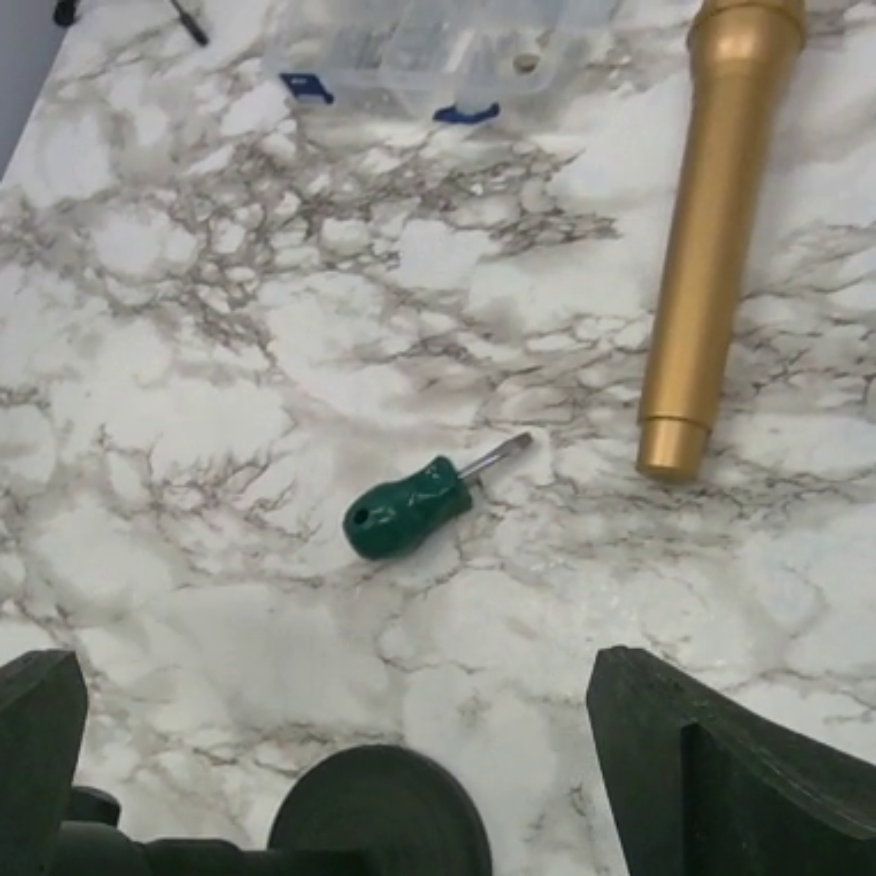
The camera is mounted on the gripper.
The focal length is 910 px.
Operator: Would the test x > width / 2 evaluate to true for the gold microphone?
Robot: yes
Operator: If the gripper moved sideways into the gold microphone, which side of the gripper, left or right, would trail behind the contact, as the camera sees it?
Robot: left
